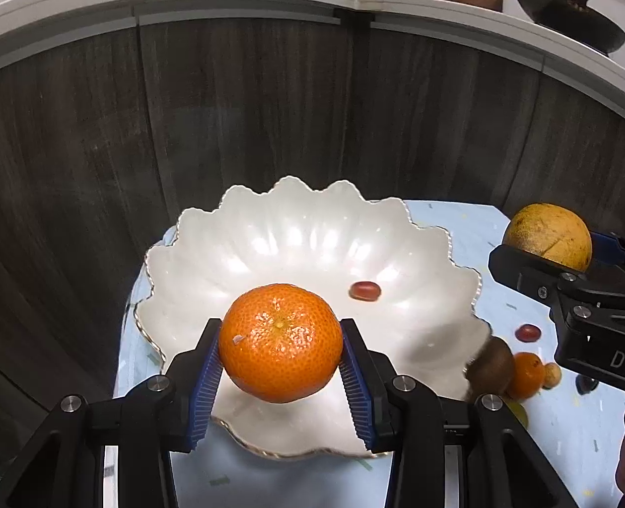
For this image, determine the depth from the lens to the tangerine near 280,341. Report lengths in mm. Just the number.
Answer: 92
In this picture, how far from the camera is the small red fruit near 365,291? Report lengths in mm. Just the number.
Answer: 291
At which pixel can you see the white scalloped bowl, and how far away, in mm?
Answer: 408,254, 317 millimetres
